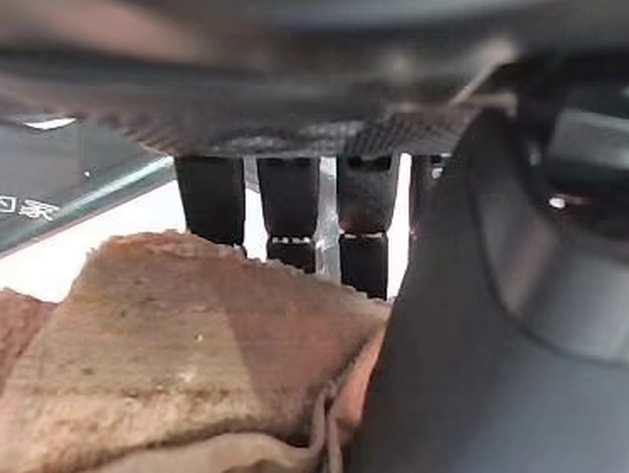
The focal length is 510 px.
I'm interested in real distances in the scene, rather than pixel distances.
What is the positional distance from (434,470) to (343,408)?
0.025 meters

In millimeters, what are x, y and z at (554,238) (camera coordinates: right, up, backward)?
(23, 0, -50)

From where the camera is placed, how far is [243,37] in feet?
0.184

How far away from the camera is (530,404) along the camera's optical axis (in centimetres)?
5.9

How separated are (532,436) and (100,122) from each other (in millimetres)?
70

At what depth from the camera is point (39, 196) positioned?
482 millimetres

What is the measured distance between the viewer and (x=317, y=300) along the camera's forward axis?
4.08 inches

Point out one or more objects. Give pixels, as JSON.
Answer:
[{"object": "cloth", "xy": [84, 426]}]

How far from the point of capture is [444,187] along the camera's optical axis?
6.7 centimetres

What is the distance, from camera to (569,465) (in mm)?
61

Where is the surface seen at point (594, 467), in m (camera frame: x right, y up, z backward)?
(0.035, -0.029, -0.061)

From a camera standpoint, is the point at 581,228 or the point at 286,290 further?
the point at 286,290

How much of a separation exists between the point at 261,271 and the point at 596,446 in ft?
0.216

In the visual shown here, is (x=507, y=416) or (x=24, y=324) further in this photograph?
(x=24, y=324)

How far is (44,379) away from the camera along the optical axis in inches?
3.36

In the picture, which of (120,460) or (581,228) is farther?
(120,460)

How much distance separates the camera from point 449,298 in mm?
63

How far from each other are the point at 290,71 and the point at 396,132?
0.066 ft
